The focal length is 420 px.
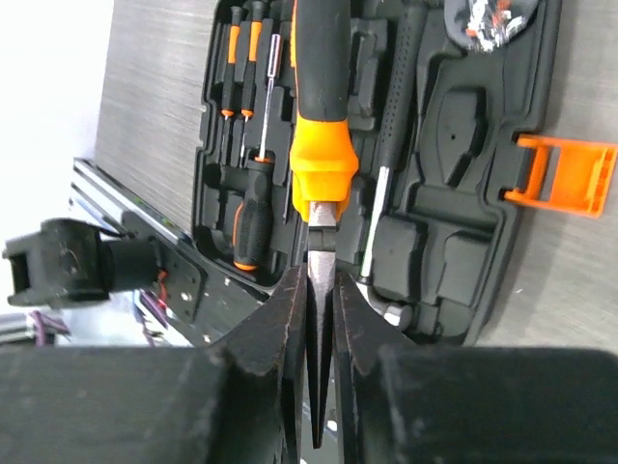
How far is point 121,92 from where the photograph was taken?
593mm

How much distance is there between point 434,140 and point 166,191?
1.167ft

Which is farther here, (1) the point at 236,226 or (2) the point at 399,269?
(1) the point at 236,226

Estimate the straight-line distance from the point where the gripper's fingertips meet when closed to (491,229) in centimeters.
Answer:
14.2

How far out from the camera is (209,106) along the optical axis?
39.6 cm

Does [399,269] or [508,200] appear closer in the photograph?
[508,200]

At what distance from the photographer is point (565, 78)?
22.4 centimetres

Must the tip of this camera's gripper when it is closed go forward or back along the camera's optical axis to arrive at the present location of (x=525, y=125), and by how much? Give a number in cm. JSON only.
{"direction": "forward", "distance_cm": 5.9}

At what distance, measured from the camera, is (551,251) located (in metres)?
0.23

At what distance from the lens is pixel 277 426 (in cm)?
7.3

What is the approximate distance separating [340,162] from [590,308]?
0.597 feet

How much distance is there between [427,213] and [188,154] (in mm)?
307

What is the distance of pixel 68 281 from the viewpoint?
0.41 metres

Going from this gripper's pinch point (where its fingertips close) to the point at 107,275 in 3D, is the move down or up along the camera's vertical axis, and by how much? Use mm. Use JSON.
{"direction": "down", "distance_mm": 30}

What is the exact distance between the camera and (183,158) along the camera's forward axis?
19.15 inches

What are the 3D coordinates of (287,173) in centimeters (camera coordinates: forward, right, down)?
(34.2, -1.7, -4.8)

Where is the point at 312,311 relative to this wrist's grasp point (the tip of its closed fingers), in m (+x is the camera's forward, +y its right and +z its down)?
(-0.026, -0.003, 0.006)

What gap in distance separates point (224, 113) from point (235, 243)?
0.12m

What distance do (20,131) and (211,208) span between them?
425 mm

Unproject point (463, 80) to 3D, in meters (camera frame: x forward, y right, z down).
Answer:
(0.251, 0.095, -0.093)

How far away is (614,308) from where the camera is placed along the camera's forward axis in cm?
21.1

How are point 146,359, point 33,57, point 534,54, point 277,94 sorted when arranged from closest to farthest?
point 146,359
point 534,54
point 277,94
point 33,57

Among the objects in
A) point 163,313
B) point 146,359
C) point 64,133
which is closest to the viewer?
point 146,359

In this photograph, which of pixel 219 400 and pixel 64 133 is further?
pixel 64 133

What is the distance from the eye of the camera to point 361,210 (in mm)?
288

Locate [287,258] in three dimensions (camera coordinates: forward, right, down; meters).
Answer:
(0.355, -0.018, 0.022)

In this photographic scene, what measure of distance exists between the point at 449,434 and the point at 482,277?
21.6 cm
